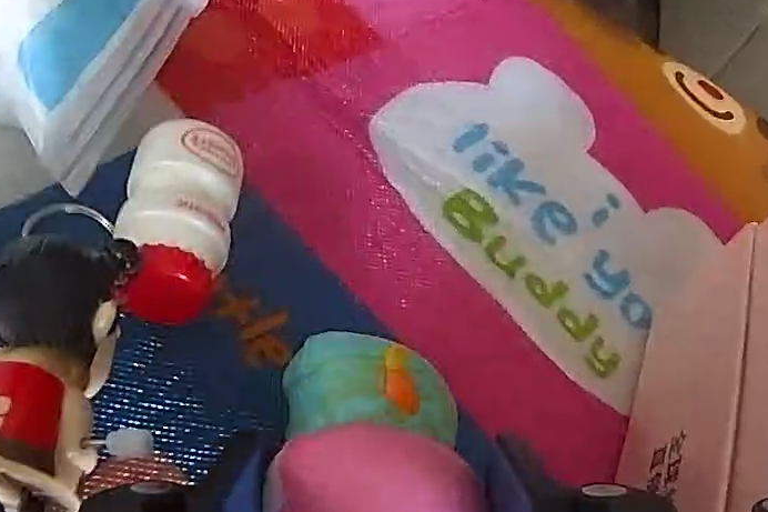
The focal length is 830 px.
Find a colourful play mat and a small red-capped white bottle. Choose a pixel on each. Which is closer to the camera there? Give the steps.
Colourful play mat: pixel (452, 39), depth ≈ 31.4 cm
Small red-capped white bottle: pixel (180, 217), depth ≈ 17.4 cm
Comparison: 17.4 < 31.4
Closer to the camera: small red-capped white bottle
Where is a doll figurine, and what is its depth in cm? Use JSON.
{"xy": [19, 383], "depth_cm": 13.3}
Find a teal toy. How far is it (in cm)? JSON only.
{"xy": [369, 383], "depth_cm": 13.8}
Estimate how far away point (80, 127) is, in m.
0.180
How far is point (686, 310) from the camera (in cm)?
24.7
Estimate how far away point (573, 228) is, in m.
0.282
